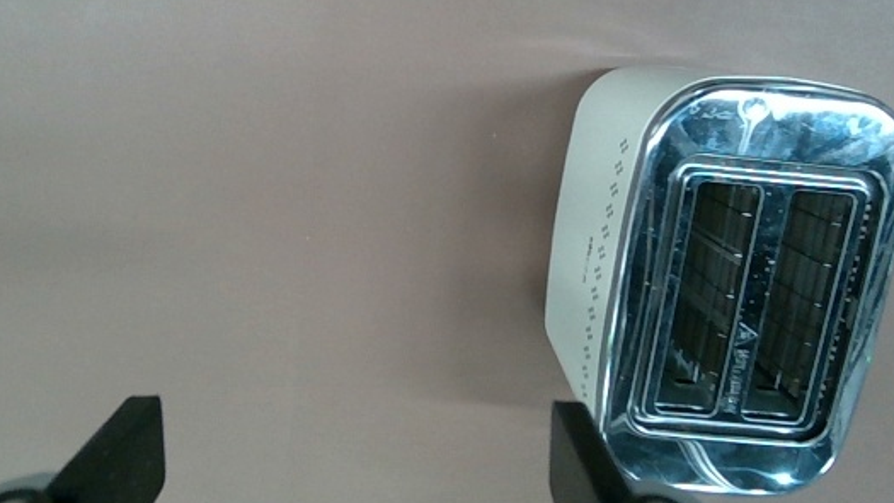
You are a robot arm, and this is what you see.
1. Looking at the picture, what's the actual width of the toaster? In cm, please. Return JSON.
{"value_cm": 21.0}
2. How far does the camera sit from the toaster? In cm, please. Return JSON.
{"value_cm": 36.7}
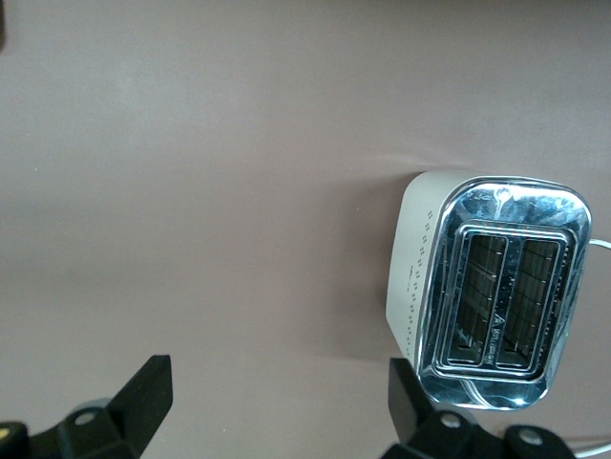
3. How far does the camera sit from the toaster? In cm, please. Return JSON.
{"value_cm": 36.8}
